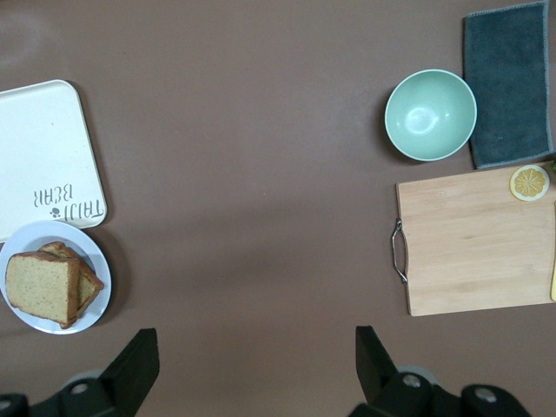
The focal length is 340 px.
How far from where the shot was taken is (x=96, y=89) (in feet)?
1.929

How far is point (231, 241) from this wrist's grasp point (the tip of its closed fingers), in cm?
45.0

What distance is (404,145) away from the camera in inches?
21.00

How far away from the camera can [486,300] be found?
57.4 cm

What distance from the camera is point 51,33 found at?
580 millimetres

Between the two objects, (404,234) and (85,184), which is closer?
(404,234)

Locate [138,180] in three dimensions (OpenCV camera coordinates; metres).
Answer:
(-0.255, -0.053, 0.605)

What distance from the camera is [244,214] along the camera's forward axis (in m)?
0.598

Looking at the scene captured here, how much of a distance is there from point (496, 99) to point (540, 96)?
2.63 inches

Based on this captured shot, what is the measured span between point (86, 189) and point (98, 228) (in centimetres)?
7.4

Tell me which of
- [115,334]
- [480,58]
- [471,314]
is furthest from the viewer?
[115,334]

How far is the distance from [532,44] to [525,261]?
0.347 meters

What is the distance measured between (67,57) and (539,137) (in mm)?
807

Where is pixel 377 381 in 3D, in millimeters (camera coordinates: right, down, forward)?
(33, 59, 115)

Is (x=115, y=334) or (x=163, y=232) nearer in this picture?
(x=163, y=232)

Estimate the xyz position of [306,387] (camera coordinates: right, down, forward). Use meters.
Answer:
(0.050, 0.339, 0.635)

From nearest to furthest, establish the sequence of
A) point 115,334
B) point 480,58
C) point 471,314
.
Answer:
point 480,58, point 471,314, point 115,334

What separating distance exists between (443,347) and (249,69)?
0.593 metres

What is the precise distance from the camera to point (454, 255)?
0.567 meters

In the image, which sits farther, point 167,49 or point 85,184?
point 85,184

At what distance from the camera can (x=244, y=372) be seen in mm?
642

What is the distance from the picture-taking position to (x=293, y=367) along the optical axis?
63.1cm

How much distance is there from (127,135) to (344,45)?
404mm

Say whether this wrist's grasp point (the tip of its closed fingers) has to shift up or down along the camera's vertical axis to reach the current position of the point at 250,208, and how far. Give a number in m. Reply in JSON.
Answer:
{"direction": "up", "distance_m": 0.063}

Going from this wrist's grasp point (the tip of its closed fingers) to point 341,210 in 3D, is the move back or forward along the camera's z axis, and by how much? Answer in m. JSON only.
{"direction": "forward", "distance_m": 0.419}

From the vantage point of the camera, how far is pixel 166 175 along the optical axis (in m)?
0.600

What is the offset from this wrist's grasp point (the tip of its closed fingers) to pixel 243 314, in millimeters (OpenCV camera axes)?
(-57, 136, 462)
